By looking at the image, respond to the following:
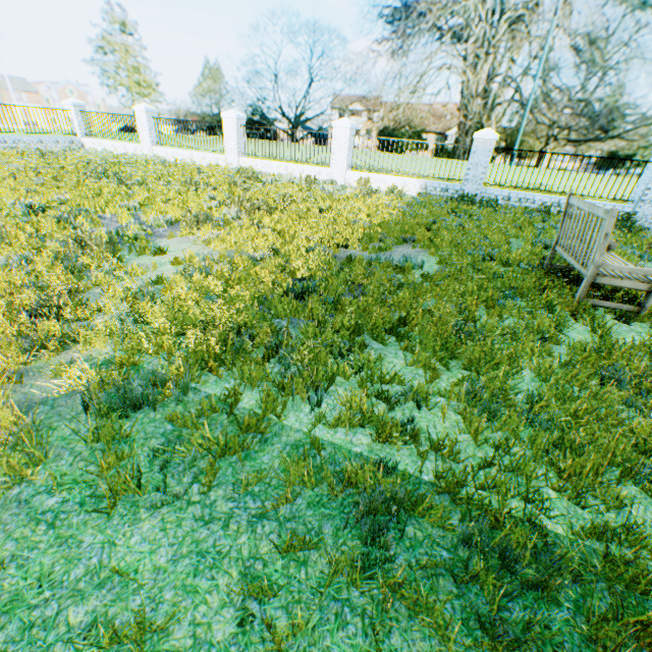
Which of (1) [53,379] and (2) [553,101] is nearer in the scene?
(1) [53,379]

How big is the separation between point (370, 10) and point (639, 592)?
67213mm

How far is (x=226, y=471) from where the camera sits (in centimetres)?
216

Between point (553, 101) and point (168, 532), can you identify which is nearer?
point (168, 532)

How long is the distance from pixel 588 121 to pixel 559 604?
7095 centimetres

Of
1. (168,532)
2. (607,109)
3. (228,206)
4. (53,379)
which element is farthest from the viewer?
(607,109)

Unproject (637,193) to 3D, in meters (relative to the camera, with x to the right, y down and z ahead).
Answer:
(10.60, -4.53, 11.10)

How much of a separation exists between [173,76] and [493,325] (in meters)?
63.6

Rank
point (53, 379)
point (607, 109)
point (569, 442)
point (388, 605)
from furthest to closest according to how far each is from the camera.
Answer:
point (607, 109)
point (53, 379)
point (569, 442)
point (388, 605)

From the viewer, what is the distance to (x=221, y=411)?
8.52 feet

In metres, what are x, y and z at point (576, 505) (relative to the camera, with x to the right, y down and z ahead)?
(1.64, 1.18, 2.14)

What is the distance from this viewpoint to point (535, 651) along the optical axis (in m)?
1.37

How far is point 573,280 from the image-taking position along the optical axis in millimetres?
5473

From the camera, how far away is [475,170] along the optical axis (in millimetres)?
12320

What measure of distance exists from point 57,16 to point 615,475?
65954mm

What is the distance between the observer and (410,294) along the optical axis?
455cm

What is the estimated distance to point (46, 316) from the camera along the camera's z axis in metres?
3.38

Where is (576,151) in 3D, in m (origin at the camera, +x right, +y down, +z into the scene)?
(40.54, -28.32, 52.84)

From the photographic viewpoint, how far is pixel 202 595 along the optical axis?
1.59m

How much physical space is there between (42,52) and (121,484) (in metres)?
64.3

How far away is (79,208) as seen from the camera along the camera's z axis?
7348 millimetres

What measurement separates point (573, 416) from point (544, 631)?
5.67 ft

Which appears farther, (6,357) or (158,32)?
(158,32)
